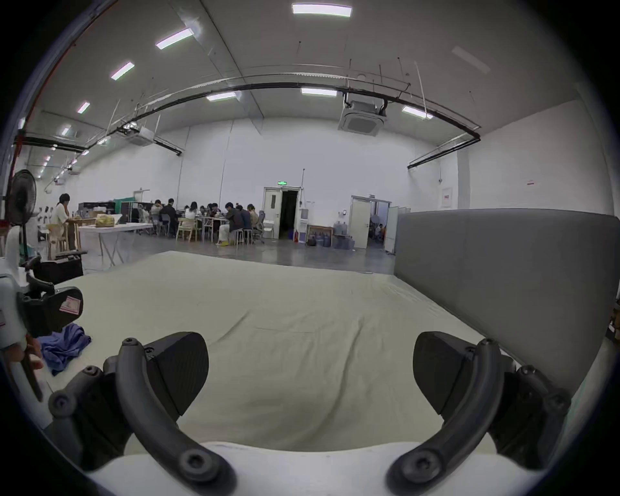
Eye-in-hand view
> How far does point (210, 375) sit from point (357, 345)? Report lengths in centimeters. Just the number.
40.9
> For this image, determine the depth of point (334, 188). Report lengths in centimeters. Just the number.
718.2
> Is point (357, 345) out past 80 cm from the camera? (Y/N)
N
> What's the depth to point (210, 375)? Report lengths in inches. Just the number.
12.2
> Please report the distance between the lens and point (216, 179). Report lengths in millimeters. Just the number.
7034
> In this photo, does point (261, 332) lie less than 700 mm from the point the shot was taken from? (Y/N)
Y
